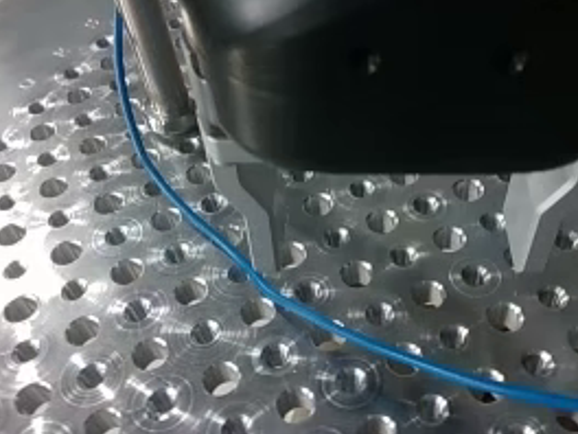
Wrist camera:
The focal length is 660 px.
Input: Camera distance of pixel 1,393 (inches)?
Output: 6.7 inches
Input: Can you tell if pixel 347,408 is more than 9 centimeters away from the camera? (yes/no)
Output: yes
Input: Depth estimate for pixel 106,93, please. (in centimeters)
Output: 24.4 centimeters
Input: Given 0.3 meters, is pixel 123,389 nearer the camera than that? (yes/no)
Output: yes
